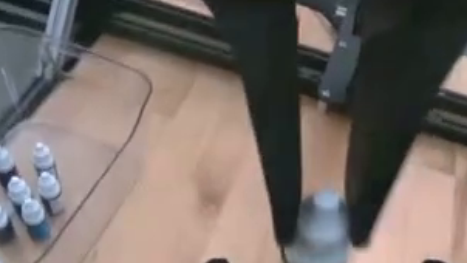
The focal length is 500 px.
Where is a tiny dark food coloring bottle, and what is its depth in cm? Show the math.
Pixel: (314, 256)
Opposite edges: (295, 240), (347, 260)
Size in pixels = sqrt((347 - 295)^2 + (260 - 240)^2) = 56 px
Physical size: about 1.5 cm
Distance = focal length * physical size / size in pixels = 500 * 1.5 / 56 = 13.4 cm
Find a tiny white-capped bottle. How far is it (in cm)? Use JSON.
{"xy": [50, 189], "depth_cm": 44.7}
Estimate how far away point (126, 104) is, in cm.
57.3
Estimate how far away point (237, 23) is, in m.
0.099
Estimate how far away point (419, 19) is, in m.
0.100
